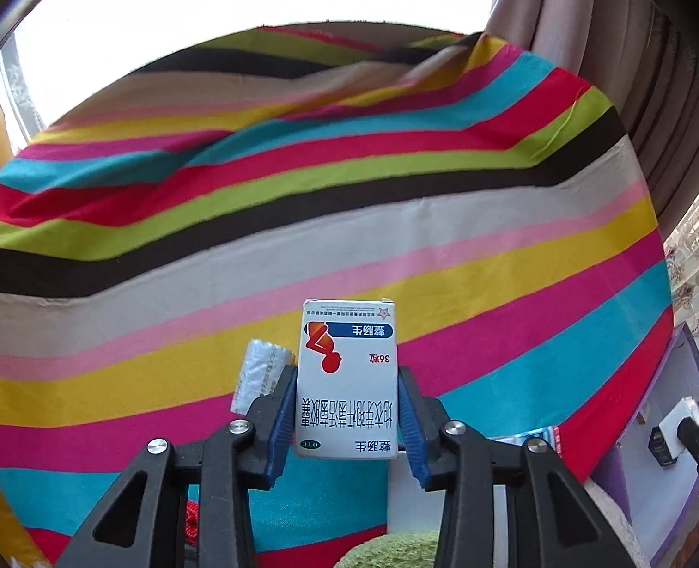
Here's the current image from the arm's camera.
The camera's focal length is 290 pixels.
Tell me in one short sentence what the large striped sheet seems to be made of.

It seems to be made of fabric.

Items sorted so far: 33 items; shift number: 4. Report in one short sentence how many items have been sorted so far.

So far, 33 items have been sorted.

Estimate how far from the lens the white medicine box seen at (345,408) is. [mm]

Depth: 100 millimetres.

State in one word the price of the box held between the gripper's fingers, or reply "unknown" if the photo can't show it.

Unknown

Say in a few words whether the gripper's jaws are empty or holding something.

Holding something

